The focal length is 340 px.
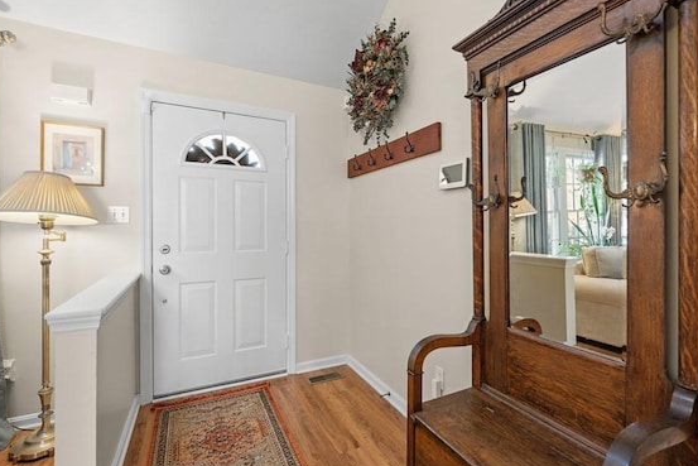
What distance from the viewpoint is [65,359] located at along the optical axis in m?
1.30

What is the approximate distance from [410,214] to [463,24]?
1023 millimetres

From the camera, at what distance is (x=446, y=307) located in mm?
1764

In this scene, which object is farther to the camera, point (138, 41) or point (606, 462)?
point (138, 41)

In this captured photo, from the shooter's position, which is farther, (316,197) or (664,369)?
(316,197)

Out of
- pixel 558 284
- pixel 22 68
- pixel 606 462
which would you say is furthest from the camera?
pixel 22 68

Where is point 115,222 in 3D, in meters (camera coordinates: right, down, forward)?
(-1.51, -0.07, 2.32)

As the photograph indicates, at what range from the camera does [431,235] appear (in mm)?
1869

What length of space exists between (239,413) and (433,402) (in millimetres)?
1523

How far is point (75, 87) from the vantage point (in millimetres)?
2182

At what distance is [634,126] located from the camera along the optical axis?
81 cm

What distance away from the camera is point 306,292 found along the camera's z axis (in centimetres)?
286

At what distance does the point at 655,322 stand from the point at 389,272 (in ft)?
5.25

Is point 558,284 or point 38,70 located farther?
point 38,70

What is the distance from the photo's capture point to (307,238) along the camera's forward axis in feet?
9.38

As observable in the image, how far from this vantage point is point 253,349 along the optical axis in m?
2.71

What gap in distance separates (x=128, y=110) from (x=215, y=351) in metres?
1.78

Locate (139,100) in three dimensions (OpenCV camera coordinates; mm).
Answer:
(-1405, -898, 2378)

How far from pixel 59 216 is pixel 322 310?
181cm

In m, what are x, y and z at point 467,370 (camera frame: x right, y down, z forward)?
(0.58, 0.66, 1.62)

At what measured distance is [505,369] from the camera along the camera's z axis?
3.88 ft

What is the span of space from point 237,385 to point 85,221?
1.49m

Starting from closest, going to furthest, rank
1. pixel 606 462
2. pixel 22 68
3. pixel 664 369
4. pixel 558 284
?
pixel 606 462, pixel 664 369, pixel 558 284, pixel 22 68
